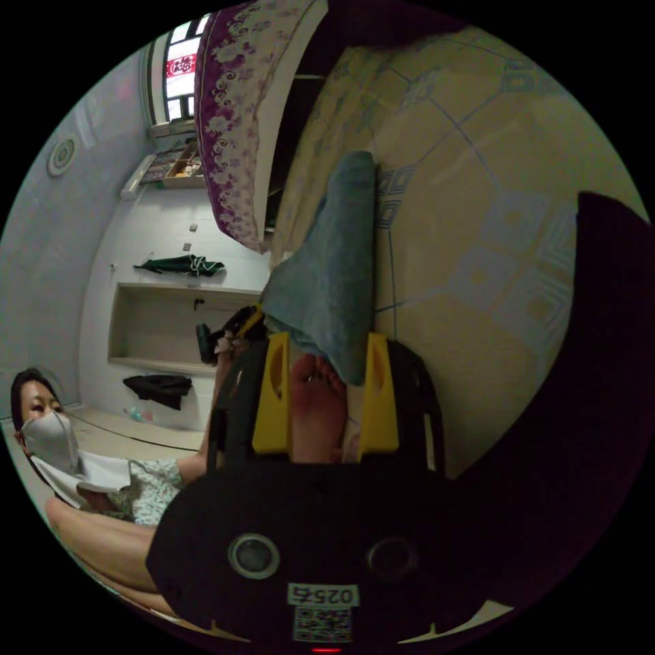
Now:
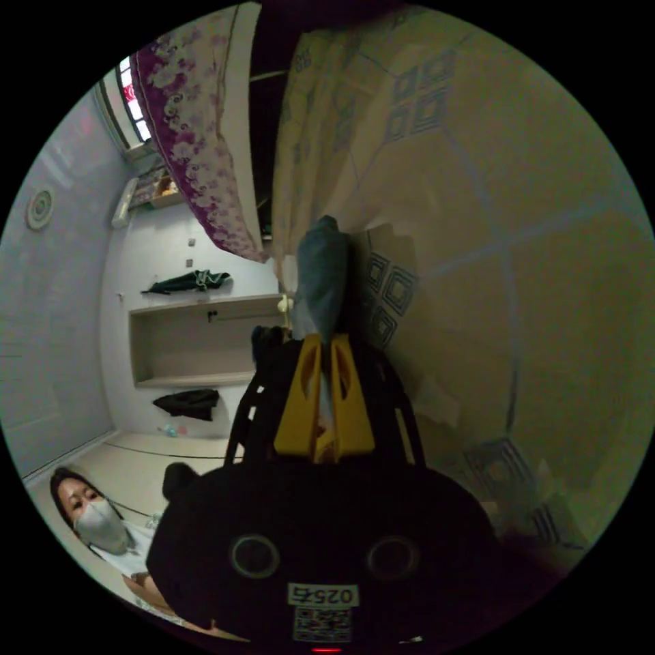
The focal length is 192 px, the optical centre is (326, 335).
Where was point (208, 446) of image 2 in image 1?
[172, 435]
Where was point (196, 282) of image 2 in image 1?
[190, 266]
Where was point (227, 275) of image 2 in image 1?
[221, 266]
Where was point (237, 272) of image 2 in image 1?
[231, 263]
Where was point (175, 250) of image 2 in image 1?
[175, 231]
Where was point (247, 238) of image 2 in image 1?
[251, 224]
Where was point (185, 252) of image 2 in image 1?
[185, 236]
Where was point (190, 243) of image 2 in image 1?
[192, 228]
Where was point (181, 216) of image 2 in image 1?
[189, 201]
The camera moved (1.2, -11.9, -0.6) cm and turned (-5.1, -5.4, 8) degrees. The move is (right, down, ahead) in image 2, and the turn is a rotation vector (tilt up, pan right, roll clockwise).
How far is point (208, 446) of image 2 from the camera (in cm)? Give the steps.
Match in image 1: (172, 435)
Lens distortion: too large to triangulate
Depth ≈ 155.3 cm
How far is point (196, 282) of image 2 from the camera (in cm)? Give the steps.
Match in image 1: (190, 266)
Lens distortion: too large to triangulate
Depth ≈ 174.9 cm
